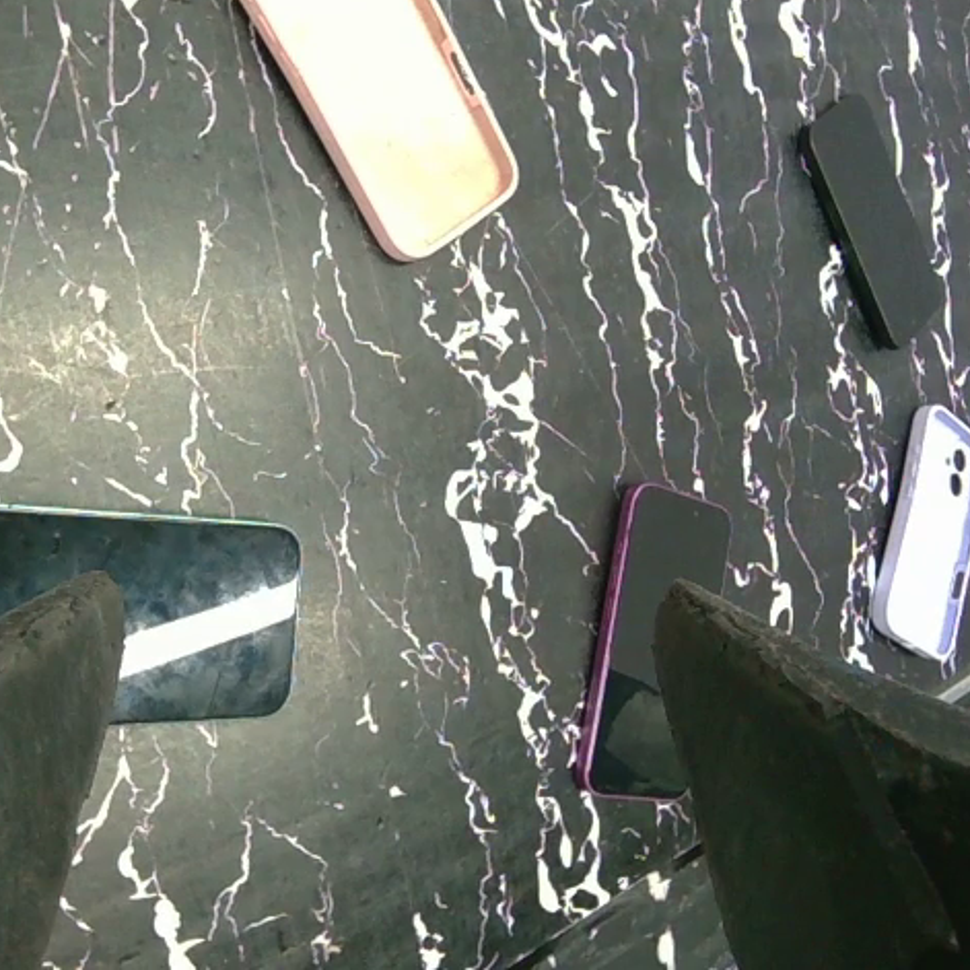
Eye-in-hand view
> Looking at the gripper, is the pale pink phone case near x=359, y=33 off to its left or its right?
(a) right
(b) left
b
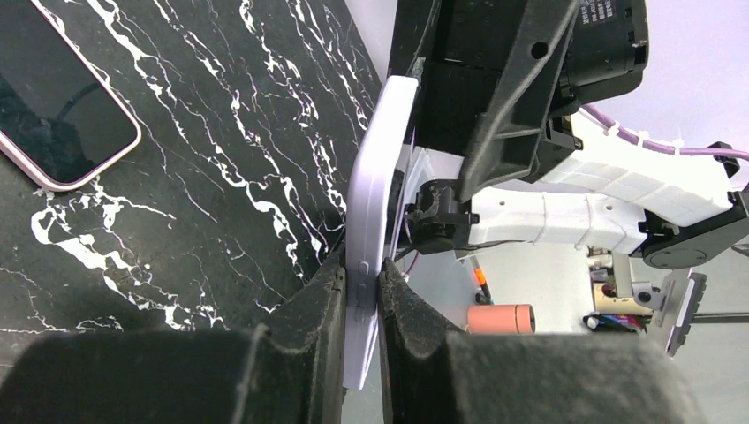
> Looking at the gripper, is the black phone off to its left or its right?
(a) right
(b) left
b
